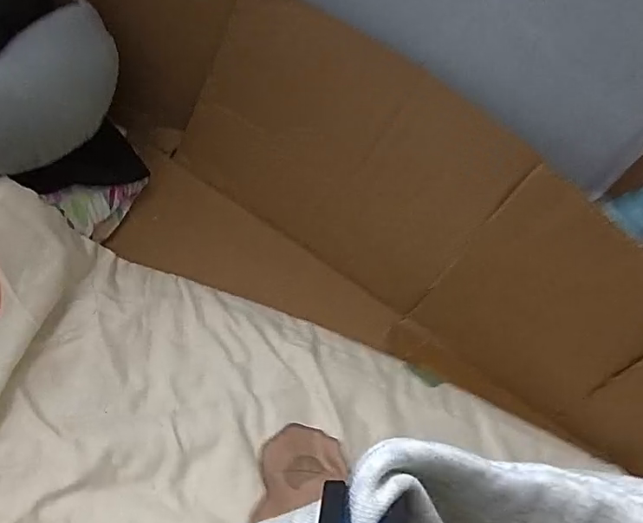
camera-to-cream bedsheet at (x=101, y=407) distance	35 centimeters
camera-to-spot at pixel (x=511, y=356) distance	52 centimeters
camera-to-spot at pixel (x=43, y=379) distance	34 centimeters
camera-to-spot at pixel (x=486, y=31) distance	39 centimeters
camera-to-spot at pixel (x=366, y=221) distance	50 centimeters
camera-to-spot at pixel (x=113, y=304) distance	41 centimeters
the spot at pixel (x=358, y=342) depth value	51 centimeters
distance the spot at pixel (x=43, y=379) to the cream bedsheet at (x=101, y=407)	5 centimeters
